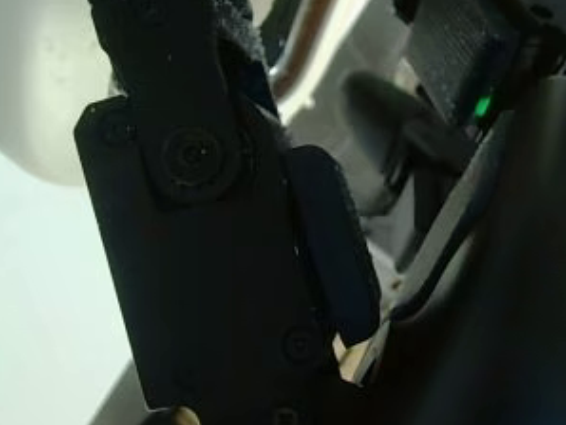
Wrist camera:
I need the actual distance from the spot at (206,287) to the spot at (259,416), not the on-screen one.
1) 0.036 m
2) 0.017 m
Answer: 2) 0.017 m
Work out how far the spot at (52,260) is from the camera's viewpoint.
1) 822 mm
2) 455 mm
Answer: 2) 455 mm
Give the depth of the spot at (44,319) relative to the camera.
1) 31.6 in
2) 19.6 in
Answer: 2) 19.6 in
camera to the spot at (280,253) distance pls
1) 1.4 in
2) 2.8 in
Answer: 2) 2.8 in
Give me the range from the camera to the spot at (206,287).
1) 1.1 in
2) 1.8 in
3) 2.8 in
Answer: 3) 2.8 in
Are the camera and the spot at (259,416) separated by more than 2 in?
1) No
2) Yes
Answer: 2) Yes
